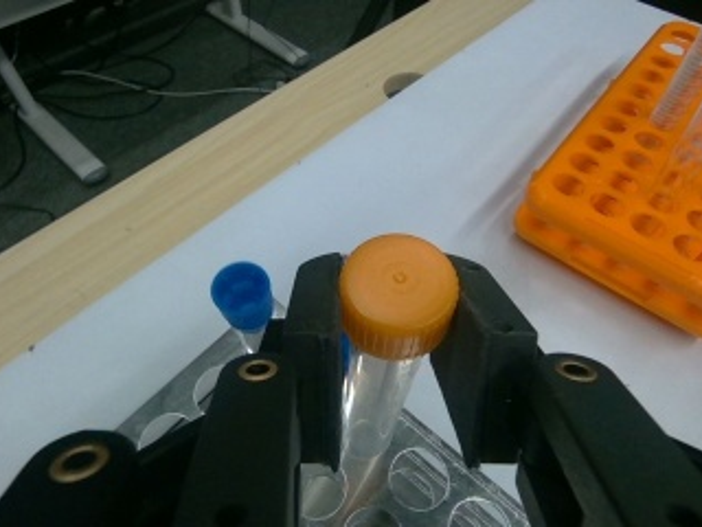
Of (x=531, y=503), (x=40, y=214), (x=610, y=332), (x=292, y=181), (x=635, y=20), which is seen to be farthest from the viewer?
(x=40, y=214)

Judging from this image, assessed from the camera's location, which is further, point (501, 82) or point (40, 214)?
point (40, 214)

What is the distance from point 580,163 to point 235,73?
145.2 centimetres

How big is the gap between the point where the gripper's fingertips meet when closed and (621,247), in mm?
185

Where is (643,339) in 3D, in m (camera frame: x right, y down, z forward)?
(0.162, 0.042, 0.264)

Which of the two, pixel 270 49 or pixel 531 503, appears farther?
pixel 270 49

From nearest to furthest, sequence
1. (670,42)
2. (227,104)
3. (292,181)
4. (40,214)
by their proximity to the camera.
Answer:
1. (292,181)
2. (670,42)
3. (40,214)
4. (227,104)

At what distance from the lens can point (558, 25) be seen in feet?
1.470

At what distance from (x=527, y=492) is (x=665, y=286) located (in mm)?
216

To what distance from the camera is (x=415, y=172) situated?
13.20 inches

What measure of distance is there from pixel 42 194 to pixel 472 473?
4.524ft

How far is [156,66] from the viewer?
1538 mm

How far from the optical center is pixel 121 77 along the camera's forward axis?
150.0cm

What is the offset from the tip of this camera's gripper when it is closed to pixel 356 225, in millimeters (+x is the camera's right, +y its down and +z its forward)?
(-5, -32, 194)

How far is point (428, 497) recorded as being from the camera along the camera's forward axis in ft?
0.493

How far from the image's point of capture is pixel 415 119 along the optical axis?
14.49 inches

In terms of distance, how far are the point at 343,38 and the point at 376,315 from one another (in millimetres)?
1779

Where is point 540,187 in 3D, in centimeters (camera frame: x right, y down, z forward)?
(10.4, -4.1, 26.2)

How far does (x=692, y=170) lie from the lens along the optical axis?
27.4 centimetres

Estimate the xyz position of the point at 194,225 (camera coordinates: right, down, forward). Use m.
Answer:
(-0.110, -0.027, 0.332)

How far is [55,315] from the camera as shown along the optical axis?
11.40 inches

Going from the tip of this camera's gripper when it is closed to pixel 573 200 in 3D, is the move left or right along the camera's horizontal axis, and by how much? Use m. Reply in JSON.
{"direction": "right", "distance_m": 0.111}

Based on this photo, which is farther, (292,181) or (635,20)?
(635,20)

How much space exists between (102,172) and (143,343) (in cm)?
115.8

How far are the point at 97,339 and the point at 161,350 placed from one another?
37mm

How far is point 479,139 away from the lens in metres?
0.356

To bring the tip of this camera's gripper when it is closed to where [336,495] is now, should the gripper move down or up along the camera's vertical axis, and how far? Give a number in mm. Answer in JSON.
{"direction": "down", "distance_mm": 66}
